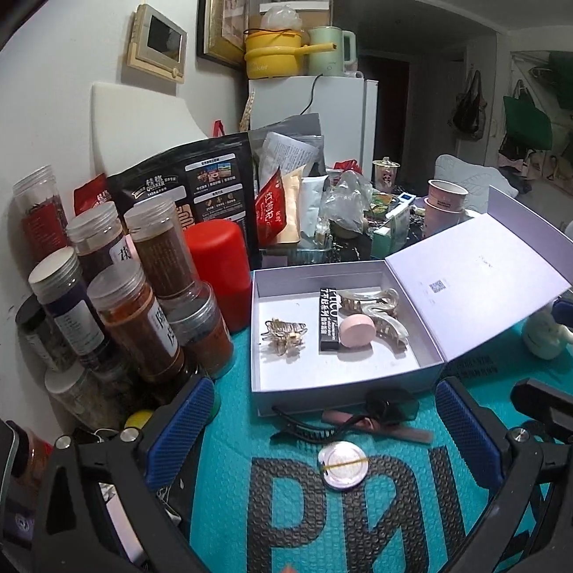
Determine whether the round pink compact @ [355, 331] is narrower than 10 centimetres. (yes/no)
yes
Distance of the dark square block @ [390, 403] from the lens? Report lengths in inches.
It's 10 inches away.
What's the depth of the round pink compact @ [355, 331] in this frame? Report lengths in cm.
Close to 35 centimetres.
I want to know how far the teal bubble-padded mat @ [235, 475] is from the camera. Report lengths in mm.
234 millimetres from the camera.
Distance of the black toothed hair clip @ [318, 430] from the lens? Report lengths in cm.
Maybe 27 centimetres.
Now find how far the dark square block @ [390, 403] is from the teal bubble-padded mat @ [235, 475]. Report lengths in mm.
About 184 millimetres.
